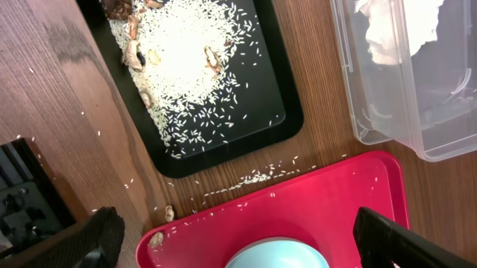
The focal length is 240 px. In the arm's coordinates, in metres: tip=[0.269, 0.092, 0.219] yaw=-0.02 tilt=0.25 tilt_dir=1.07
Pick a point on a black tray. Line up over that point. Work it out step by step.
Black tray: pixel (269, 100)
Where the gripper would land: (217, 119)
Error right in the picture ≈ 0.068 m
Error up in the picture ≈ 0.024 m
Picture right, in the arm's axes = (cos(yaw), sin(yaw)) = (cos(-0.02), sin(-0.02)) = (1.000, -0.020)
Picture up, in the arm's axes = (-sin(yaw), cos(yaw)) = (0.020, 1.000)
Move = error right · picture right + error up · picture up = 0.068 · (1.000, -0.020) + 0.024 · (0.020, 1.000) = (0.068, 0.023) m
Target = tip + move = (0.269, 0.092) + (0.068, 0.023) = (0.337, 0.115) m
Distance to move = √(0.068² + 0.023²) = 0.072 m
Lined up already (within 0.02 m)? 0.072 ≥ 0.02, so no
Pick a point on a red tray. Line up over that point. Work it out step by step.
Red tray: pixel (303, 209)
Where the gripper would land: (217, 119)
Error right in the picture ≈ 0.130 m
Error up in the picture ≈ -0.141 m
Picture right, in the arm's axes = (cos(yaw), sin(yaw)) = (cos(-0.02), sin(-0.02)) = (1.000, -0.020)
Picture up, in the arm's axes = (-sin(yaw), cos(yaw)) = (0.020, 1.000)
Move = error right · picture right + error up · picture up = 0.130 · (1.000, -0.020) + (-0.141) · (0.020, 1.000) = (0.127, -0.144) m
Target = tip + move = (0.269, 0.092) + (0.127, -0.144) = (0.396, -0.052) m
Distance to move = √(0.127² + (-0.144)²) = 0.192 m
Lined up already (within 0.02 m)? 0.192 ≥ 0.02, so no
